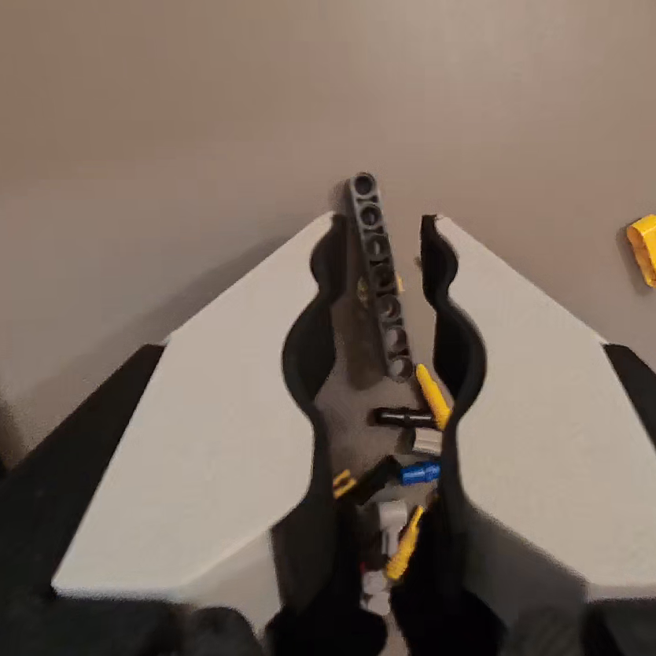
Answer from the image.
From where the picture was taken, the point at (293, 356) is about 10 centimetres away.
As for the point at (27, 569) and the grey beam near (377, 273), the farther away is the grey beam near (377, 273).
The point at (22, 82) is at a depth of 15 centimetres.
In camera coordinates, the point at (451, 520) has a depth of 7 centimetres.
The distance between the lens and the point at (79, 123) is 15 centimetres.
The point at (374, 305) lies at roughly 17 centimetres from the camera.
